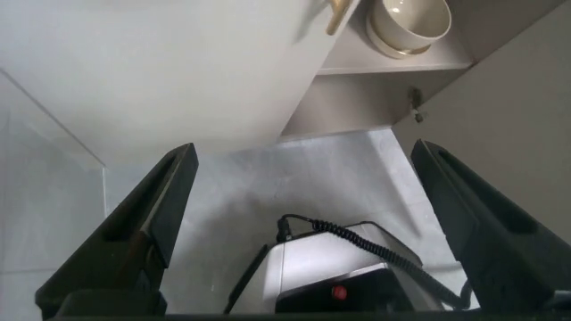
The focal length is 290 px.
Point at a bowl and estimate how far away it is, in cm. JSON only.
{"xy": [412, 21], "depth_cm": 55.6}
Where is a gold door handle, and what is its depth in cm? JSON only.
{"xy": [337, 16], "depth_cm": 30.1}
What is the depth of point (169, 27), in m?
0.29
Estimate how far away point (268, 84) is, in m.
0.45
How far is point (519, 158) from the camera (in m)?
0.52
